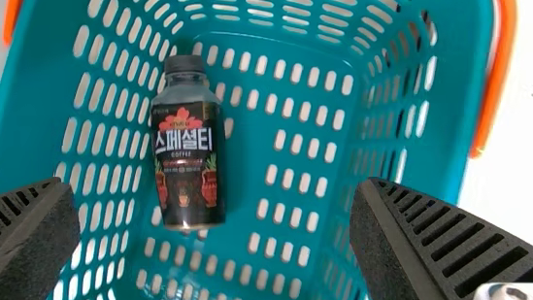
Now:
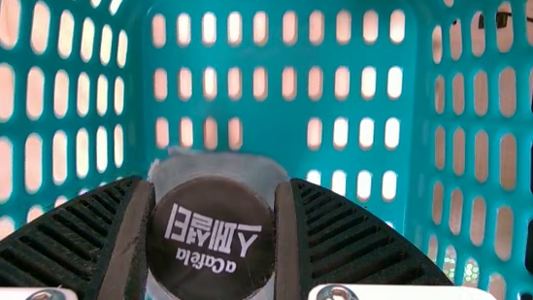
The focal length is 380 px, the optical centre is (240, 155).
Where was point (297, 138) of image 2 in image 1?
[268, 140]
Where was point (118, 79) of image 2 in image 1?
[165, 72]
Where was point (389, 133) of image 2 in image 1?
[328, 152]
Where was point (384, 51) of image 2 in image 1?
[335, 98]
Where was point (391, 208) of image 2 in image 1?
[320, 202]
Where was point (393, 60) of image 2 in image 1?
[340, 105]
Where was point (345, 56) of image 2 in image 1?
[310, 95]
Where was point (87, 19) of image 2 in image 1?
[158, 33]
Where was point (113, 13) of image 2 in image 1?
[173, 33]
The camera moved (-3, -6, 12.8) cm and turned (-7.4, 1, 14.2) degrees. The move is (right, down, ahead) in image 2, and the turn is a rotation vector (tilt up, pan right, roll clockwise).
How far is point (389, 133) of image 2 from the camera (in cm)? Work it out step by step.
Match in image 1: (328, 152)
Lens distortion: small
Without the rotation = (328, 152) rotated by (7.4, -1, -14.2) degrees = (313, 82)
Disparity in x = 313 - 389 = -76 px
Pixels from centre = 313 - 240 = 73 px
Depth = (focal length * move right - pixels from centre * move ahead) / disparity = (380 * (-3) - 73 * 12.8) / (-76) = (-1140 - 934.4) / (-76) = -2074.4 / (-76) = 27.3 cm
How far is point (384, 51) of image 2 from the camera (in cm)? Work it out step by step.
Match in image 1: (335, 98)
Lens distortion: small
Without the rotation = (335, 98) rotated by (7.4, -1, -14.2) degrees = (307, 26)
Disparity in x = 307 - 384 = -77 px
Pixels from centre = 307 - 240 = 67 px
Depth = (focal length * move right - pixels from centre * move ahead) / disparity = (380 * (-3) - 67 * 12.8) / (-77) = (-1140 - 857.6) / (-77) = -1997.6 / (-77) = 25.9 cm
